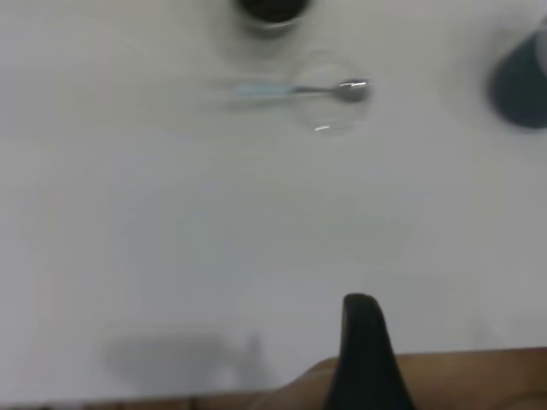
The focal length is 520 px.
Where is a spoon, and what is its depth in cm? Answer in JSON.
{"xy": [352, 90], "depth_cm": 54.6}
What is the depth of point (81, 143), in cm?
49.9
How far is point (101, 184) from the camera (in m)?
0.492
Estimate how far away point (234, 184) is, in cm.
50.8
